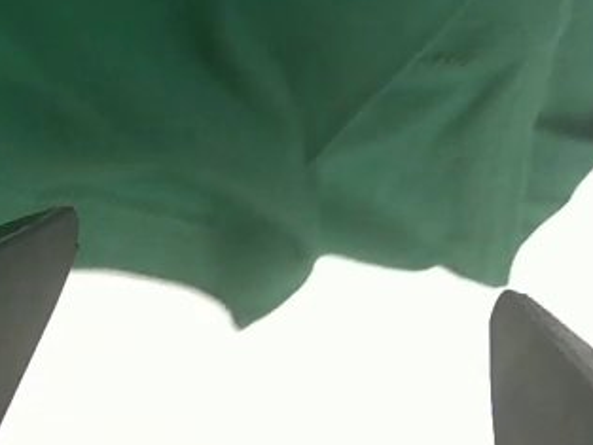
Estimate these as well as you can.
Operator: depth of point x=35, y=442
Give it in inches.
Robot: About 9.7 in
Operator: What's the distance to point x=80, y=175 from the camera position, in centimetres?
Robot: About 18.3 cm
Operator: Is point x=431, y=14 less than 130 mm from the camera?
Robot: No
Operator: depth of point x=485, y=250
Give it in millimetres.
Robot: About 267 mm
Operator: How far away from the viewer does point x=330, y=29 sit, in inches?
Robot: About 7.2 in
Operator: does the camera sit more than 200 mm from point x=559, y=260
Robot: Yes
